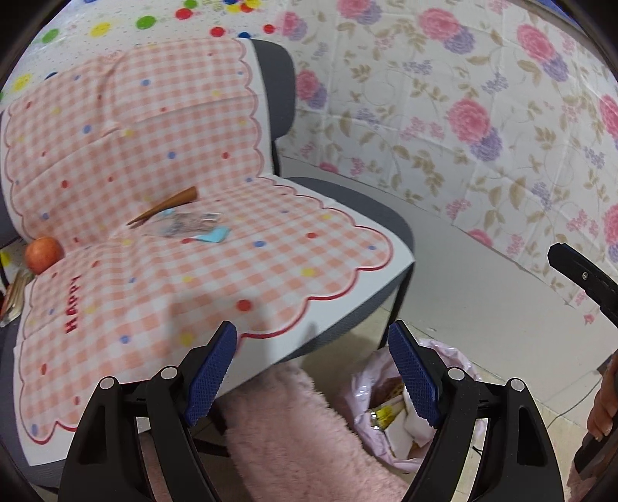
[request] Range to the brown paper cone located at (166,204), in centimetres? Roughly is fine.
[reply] about 36 centimetres
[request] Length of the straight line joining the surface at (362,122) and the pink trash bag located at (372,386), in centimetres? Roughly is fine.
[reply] about 64 centimetres
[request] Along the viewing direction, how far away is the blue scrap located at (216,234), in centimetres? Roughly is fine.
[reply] about 30 centimetres
